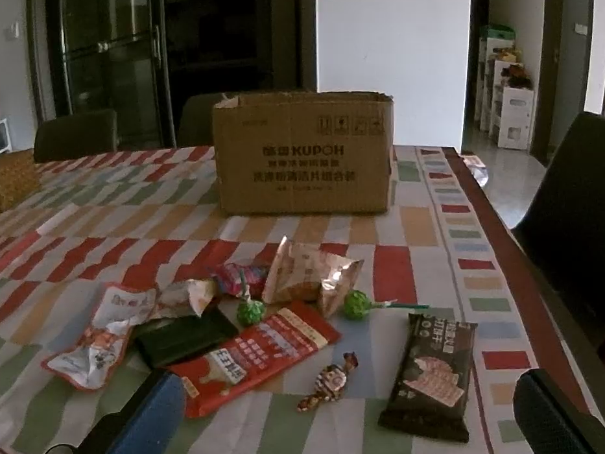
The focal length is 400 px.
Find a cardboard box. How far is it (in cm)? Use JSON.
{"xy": [287, 151], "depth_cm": 49.5}
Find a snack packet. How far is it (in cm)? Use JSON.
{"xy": [295, 333], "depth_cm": 33.1}
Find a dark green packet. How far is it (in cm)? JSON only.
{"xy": [432, 386], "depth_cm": 27.1}
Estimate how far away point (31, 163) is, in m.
0.691
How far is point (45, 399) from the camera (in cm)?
24.7
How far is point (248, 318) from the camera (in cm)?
33.9
